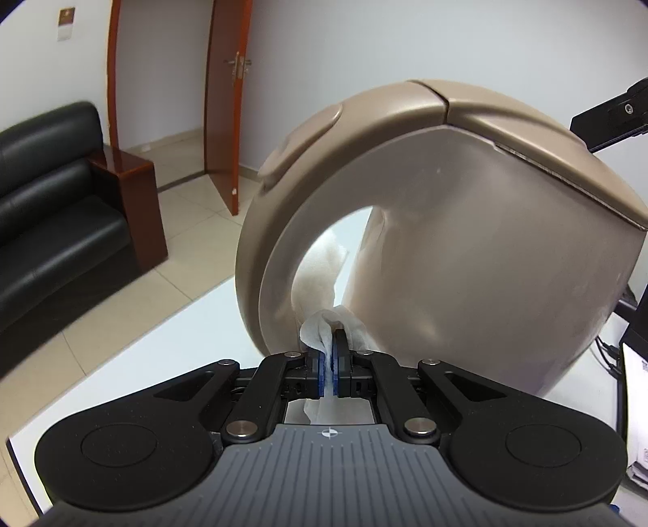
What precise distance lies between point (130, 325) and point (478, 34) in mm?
2320

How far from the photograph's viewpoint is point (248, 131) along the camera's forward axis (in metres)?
2.309

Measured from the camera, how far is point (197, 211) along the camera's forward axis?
1997 mm

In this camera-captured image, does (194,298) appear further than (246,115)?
No

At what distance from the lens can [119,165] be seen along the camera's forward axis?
3.733ft

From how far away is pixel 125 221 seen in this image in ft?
3.916

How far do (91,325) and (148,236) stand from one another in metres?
0.550

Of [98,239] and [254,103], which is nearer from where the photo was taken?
[98,239]

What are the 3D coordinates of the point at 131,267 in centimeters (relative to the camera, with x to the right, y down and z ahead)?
(-99.6, -3.0, 135.1)

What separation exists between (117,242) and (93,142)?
2.279 feet

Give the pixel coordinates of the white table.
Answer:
(134, 345)

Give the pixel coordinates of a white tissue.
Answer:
(320,337)

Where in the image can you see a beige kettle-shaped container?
(466,251)

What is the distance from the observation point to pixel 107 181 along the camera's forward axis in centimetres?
115.5

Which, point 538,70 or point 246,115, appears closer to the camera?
point 538,70

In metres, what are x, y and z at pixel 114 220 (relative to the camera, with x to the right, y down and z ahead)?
(-0.958, -0.243, 1.142)

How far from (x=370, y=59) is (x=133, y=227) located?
1.655 m

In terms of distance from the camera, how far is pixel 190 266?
5.213ft

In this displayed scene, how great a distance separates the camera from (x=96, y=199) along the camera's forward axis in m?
1.222

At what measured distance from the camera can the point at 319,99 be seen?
1.865 metres
